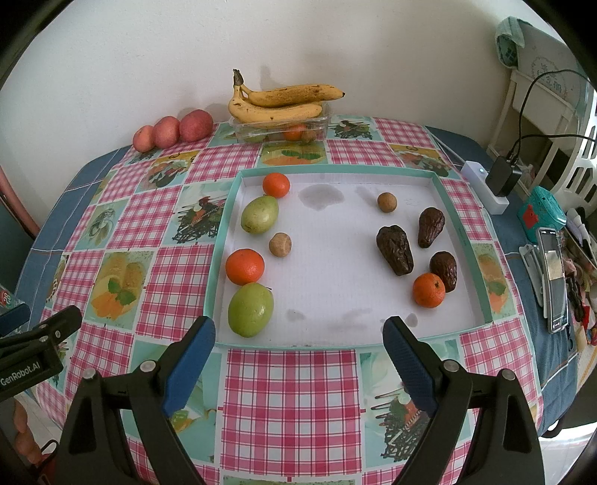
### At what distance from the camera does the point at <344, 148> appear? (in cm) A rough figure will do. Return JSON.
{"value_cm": 37}

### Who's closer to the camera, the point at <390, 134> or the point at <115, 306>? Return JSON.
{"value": "point at <115, 306>"}

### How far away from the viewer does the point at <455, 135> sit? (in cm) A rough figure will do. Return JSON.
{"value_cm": 44}

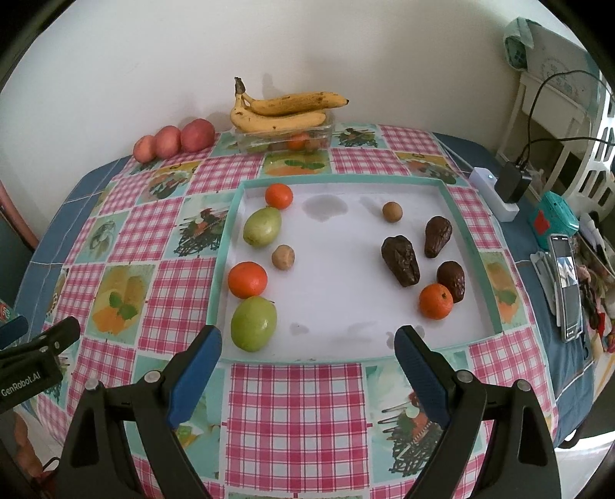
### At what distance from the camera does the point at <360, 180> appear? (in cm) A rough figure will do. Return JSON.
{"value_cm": 30}

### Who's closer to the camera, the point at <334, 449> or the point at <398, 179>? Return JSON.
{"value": "point at <334, 449>"}

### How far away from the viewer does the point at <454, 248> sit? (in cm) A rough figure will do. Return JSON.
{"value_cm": 26}

